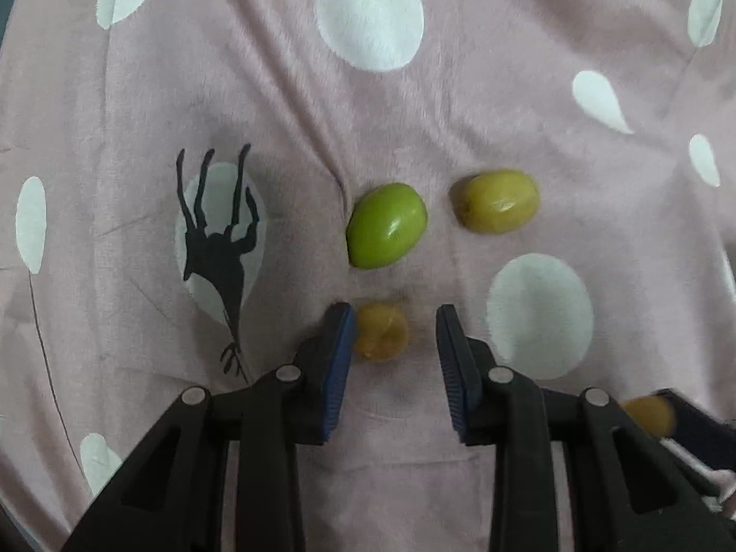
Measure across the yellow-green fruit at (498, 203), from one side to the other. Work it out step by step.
Physical size ≈ 3.2 cm
Edge pixels: (498, 170), (498, 233)
Size in the image = 233 - 170 = 63 px
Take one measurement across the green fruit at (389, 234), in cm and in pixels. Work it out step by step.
Physical size ≈ 3.2 cm
Edge pixels: (361, 199), (405, 254)
Size in the image = sqrt((405 - 361)^2 + (254 - 199)^2) = 70 px
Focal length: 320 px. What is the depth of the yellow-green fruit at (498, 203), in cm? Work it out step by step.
Distance = focal length * physical size / size in the image = 320 * 3.2 / 63 = 16.3 cm
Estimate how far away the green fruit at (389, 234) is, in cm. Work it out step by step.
Distance = focal length * physical size / size in the image = 320 * 3.2 / 70 = 14.6 cm
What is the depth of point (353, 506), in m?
0.101
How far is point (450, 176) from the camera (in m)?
0.175
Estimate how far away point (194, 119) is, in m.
0.115
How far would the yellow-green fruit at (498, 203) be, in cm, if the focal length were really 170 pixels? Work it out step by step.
Distance = focal length * physical size / size in the image = 170 * 3.2 / 63 = 8.6 cm
